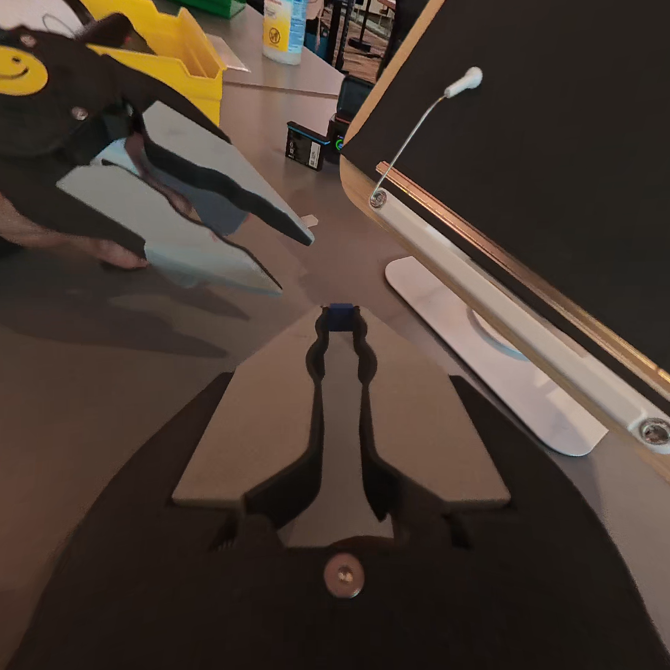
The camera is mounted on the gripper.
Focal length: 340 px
In terms of distance from the camera, does the spot at <499, 162> exceed the spot at <301, 474>? Yes or no?
Answer: Yes
Could you check if the spot at <538, 61> is closer to the camera than 30 cm? Yes or no?
Answer: Yes
How far is the spot at <355, 233> from where the picture was taken?
Answer: 36.8 cm
Give me the range from the camera to the spot at <120, 518>.
Answer: 6.1 cm
Guess how far the spot at <251, 36> is from the lens.
Answer: 84.4 cm
Give the depth of the spot at <76, 372> relative to the camera.
Answer: 19.8 cm
How far would I have to move to get from the spot at <251, 36> to the spot at <355, 233> in a straight line?
Answer: 81.0 cm
